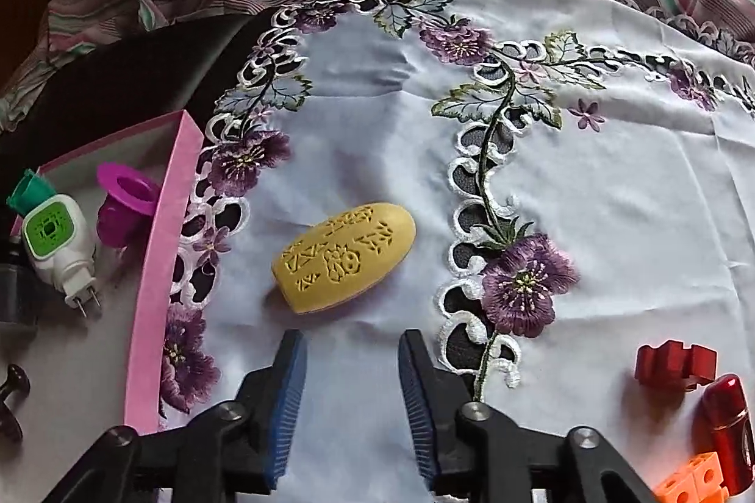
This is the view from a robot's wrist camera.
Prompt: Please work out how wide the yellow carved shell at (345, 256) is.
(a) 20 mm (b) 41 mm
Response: b

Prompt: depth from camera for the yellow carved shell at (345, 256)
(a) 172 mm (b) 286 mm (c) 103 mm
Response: a

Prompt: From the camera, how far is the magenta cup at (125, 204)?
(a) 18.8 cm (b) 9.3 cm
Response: a

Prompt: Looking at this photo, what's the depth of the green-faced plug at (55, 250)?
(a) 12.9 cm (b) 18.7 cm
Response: b

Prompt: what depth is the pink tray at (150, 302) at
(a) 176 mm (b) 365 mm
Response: a

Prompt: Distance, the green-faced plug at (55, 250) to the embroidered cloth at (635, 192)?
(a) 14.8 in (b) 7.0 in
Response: a

